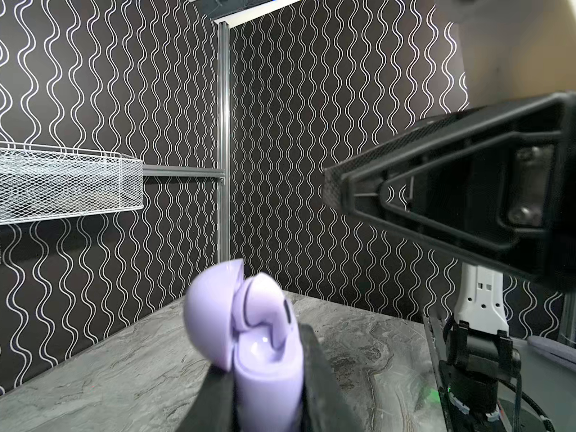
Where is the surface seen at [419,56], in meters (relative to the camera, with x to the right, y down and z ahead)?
(0.361, -0.412, 0.669)

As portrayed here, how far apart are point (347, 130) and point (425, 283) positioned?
0.49m

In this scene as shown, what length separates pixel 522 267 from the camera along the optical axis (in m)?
0.10

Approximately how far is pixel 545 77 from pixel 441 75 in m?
0.69

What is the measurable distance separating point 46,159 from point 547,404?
102.8cm

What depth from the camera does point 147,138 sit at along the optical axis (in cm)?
68.3

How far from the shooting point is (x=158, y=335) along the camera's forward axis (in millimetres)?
604

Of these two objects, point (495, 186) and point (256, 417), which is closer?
point (256, 417)

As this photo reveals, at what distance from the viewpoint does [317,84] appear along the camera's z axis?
0.79 meters

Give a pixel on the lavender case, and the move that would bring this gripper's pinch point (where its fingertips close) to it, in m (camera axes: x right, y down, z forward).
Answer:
(269, 389), offset (0.002, -0.004, -0.032)

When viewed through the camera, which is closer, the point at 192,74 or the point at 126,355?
the point at 126,355

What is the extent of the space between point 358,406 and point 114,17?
3.226 feet

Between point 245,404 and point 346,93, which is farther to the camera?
point 346,93

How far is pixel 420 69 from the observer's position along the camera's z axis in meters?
0.67

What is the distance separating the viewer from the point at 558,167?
3.59 inches

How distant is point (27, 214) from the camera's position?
355 mm

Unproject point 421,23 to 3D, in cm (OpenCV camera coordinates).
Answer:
(36.2, -49.1, 65.5)

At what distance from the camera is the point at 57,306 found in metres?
0.52
